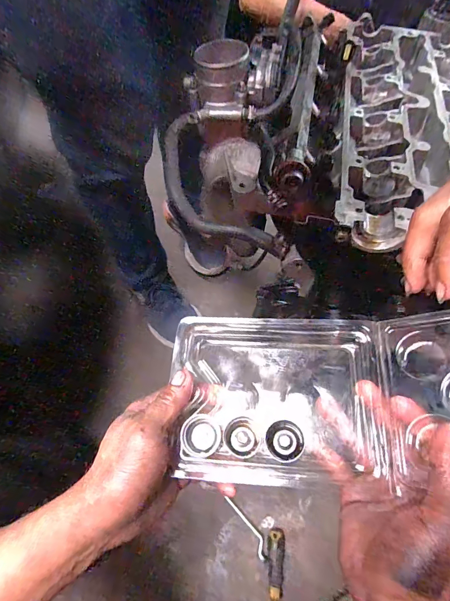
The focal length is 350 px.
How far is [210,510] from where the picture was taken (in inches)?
27.37

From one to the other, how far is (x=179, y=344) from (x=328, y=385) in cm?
14.0

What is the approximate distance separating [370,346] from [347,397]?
0.050 meters

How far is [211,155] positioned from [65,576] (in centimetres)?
44.4

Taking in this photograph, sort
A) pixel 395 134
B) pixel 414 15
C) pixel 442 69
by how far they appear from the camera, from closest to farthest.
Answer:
pixel 395 134 < pixel 442 69 < pixel 414 15

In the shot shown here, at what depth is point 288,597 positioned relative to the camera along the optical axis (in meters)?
0.618

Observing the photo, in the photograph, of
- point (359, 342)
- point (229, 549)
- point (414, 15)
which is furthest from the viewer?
point (229, 549)

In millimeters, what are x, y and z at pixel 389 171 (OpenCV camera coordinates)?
(173, -136, 371)

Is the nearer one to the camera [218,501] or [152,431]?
[152,431]

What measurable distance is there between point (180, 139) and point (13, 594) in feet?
1.535

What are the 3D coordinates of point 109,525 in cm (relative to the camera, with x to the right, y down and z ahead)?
(-8.3, 16.1, 25.2)

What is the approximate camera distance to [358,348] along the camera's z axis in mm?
317

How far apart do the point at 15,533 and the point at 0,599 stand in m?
0.035

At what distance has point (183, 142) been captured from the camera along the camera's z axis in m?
0.464

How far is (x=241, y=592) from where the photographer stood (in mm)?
634

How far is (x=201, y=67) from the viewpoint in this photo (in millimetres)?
450

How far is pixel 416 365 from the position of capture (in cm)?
29.2

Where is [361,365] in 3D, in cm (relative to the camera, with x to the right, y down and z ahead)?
(12.0, 5.7, 31.2)

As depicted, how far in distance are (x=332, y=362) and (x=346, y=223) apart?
0.128 m

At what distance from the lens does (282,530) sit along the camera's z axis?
0.667 metres

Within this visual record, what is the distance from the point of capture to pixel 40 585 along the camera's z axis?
0.770ft

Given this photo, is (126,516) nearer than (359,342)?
Yes

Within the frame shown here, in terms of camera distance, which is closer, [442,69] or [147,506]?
[147,506]
